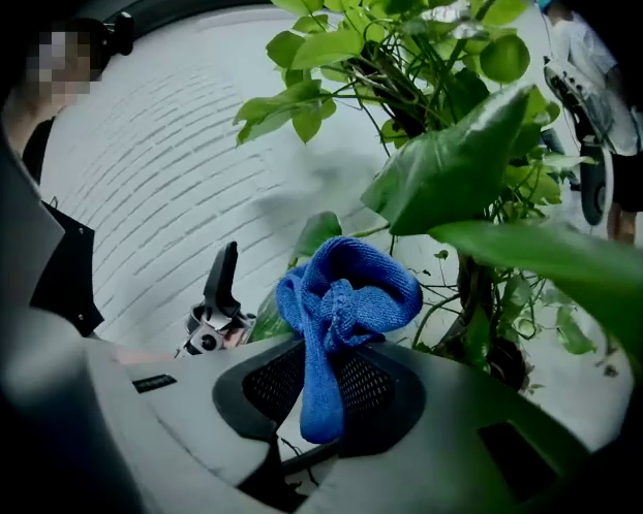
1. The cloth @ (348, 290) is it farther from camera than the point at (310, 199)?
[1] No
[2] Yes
[1]
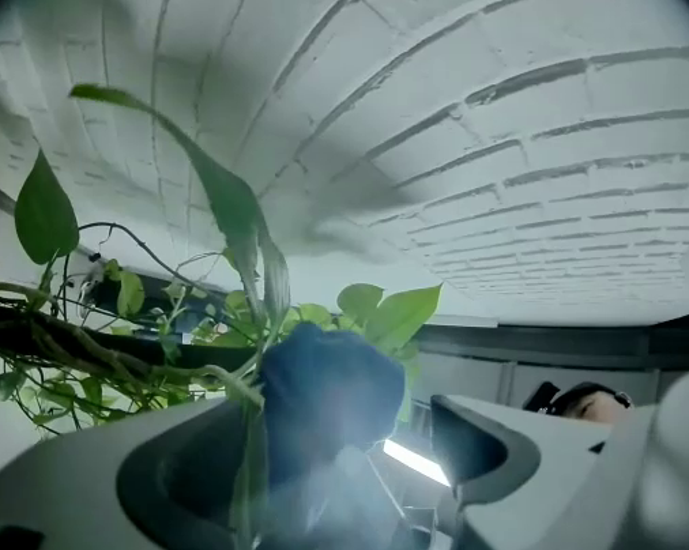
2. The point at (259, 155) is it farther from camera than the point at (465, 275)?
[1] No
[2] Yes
[1]
